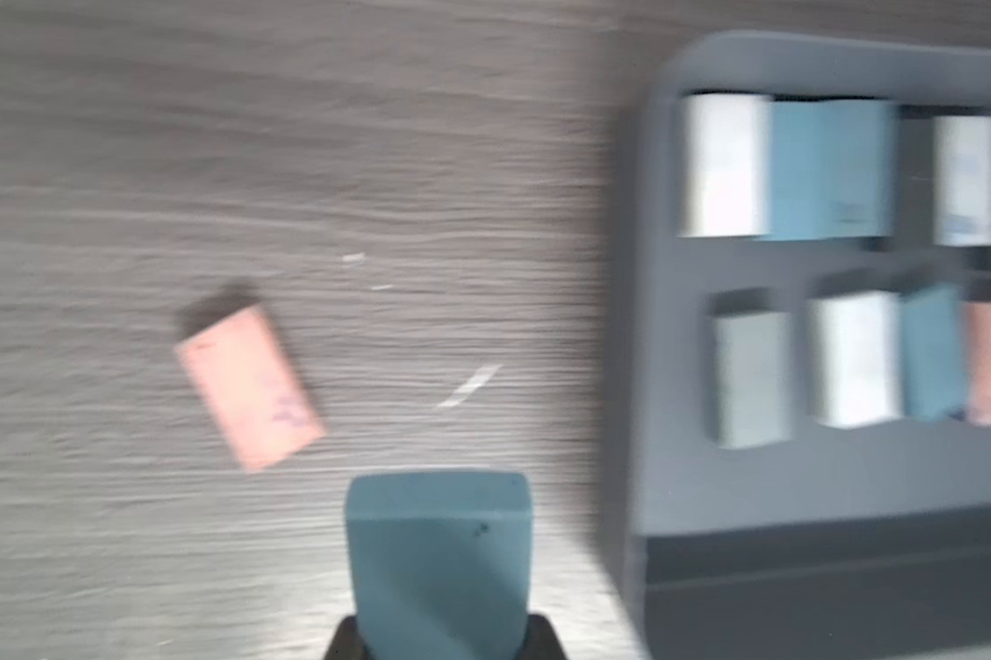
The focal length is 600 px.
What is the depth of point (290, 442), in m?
0.188
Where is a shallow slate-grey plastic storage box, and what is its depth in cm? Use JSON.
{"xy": [839, 546], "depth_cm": 24.0}
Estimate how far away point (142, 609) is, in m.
0.194
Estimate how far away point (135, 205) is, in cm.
18.1
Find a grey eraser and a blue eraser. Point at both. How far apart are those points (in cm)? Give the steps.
Grey eraser: pixel (754, 408), depth ≈ 21.7 cm
Blue eraser: pixel (934, 352), depth ≈ 22.2 cm
Offset in the image plane ≈ 7.2 cm
Depth offset = 22.2 − 21.7 = 0.5 cm
Straight-line distance = √(offset in the image plane² + depth offset²) = √(7.2² + 0.5²) = 7.2 cm
